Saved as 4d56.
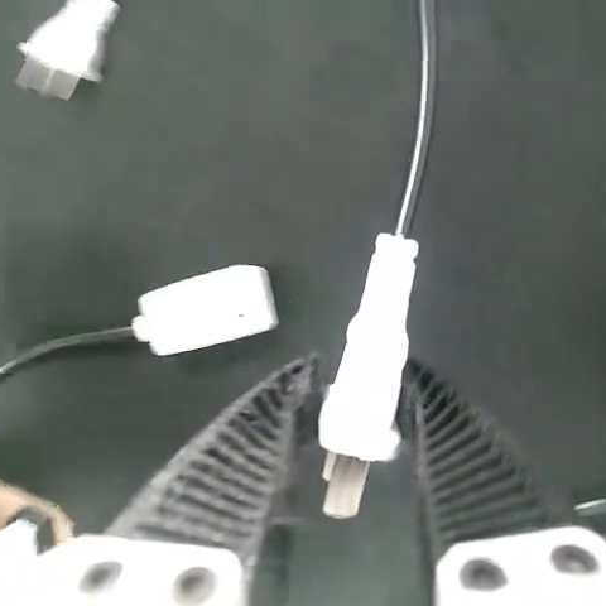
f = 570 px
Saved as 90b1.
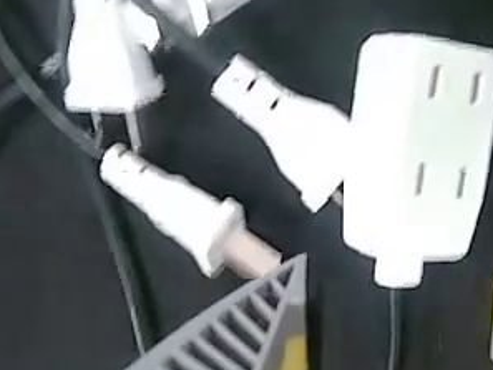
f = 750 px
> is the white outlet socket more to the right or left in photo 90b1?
right
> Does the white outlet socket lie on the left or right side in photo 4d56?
left
